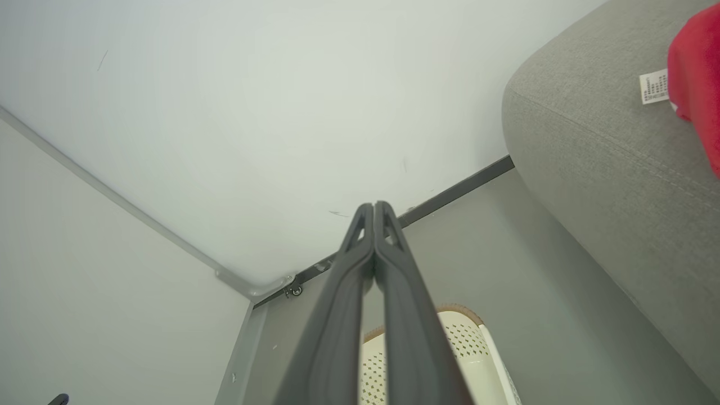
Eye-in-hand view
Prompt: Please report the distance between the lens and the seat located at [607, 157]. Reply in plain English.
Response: The camera sees the seat located at [607, 157] at a depth of 278 millimeters.

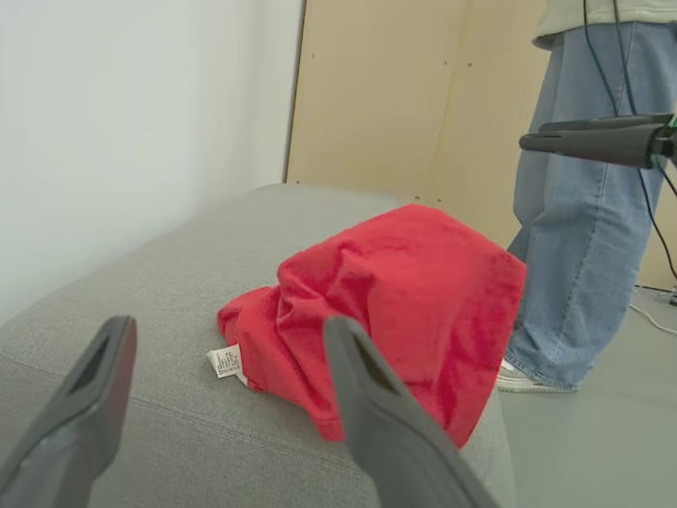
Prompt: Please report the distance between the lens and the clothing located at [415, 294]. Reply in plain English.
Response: The camera sees the clothing located at [415, 294] at a depth of 401 millimeters.

